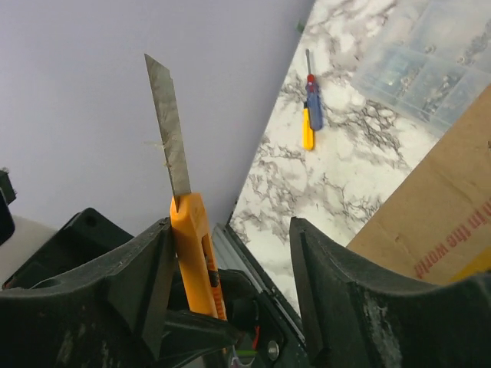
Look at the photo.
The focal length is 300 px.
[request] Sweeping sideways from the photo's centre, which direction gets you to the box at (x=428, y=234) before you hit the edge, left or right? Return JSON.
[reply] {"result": "right"}
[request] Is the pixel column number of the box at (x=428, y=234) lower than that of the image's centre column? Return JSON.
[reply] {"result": "no"}
